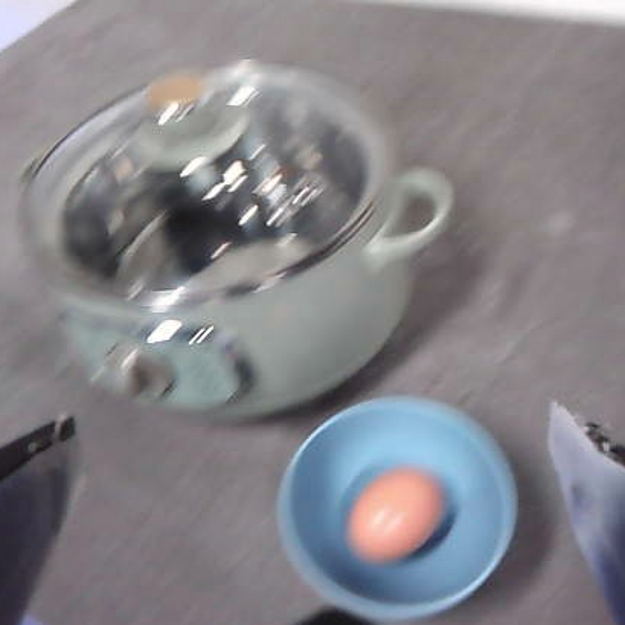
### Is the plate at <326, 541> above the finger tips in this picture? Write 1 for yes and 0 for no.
0

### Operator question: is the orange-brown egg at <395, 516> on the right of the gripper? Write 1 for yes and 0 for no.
1

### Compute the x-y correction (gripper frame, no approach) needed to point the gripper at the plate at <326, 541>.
3 millimetres to the right; 191 millimetres down

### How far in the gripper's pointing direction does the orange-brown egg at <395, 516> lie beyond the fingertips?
approximately 189 millimetres

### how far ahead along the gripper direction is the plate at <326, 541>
approximately 194 millimetres

